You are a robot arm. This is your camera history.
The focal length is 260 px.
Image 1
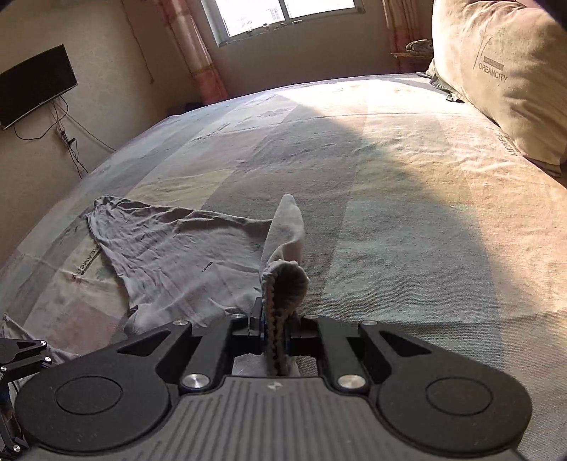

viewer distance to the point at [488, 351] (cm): 14.7
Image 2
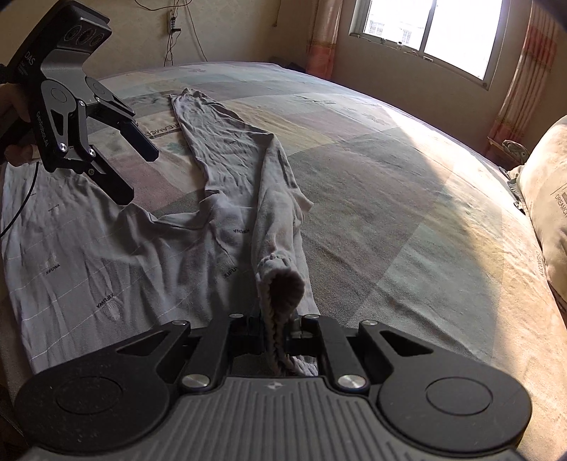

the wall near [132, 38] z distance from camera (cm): 125.5
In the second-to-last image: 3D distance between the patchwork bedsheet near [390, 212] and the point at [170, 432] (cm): 31.5
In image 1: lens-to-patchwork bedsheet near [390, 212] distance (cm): 29.9
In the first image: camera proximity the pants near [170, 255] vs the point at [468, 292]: point at [468, 292]
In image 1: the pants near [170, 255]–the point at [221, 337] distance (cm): 31.7
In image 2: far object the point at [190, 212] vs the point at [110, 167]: point at [190, 212]
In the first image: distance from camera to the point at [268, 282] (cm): 11.0
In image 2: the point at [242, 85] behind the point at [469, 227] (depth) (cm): 45.2
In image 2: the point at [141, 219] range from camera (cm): 26.1
